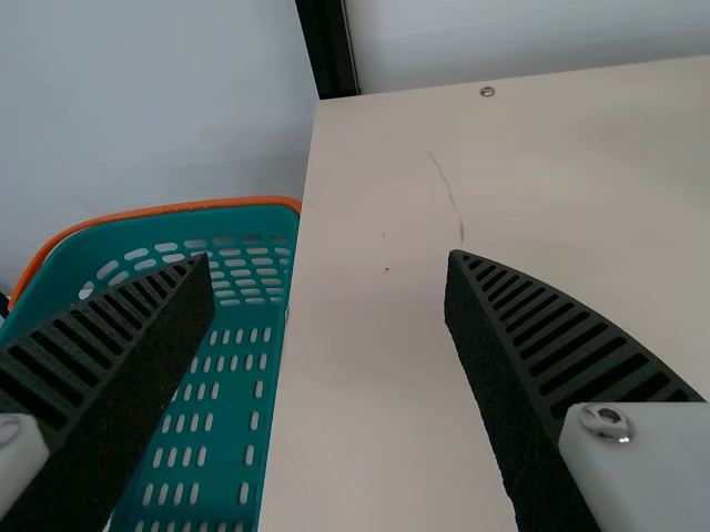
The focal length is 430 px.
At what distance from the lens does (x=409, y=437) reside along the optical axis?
24.5 cm

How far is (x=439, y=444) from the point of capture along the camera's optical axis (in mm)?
240

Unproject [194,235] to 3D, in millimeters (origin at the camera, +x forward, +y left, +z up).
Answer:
(478, 177, 26)

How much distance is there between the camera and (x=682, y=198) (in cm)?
31.1

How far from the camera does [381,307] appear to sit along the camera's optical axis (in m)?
0.297

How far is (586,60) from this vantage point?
456 mm

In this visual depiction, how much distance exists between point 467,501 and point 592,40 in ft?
1.491

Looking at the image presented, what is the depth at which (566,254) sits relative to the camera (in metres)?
0.299

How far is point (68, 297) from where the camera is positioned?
16.85 inches

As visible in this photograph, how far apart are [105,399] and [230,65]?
1.555ft

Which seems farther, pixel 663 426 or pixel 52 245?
pixel 52 245

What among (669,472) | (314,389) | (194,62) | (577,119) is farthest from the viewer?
(194,62)

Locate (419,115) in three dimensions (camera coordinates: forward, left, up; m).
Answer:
(0.413, -0.062, 0.137)

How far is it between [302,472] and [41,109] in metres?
0.546

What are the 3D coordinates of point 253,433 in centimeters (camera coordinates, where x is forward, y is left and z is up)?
(48.6, 11.4, -19.7)

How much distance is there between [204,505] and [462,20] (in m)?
0.566

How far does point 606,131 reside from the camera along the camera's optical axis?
1.188 ft

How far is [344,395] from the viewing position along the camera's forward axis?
265 millimetres

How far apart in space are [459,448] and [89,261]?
0.414 meters

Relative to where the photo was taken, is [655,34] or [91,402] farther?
[655,34]

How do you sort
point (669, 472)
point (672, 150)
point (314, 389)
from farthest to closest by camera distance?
point (672, 150) > point (314, 389) > point (669, 472)

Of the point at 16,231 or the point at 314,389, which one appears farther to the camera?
the point at 16,231

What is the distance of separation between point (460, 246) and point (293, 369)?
0.481ft
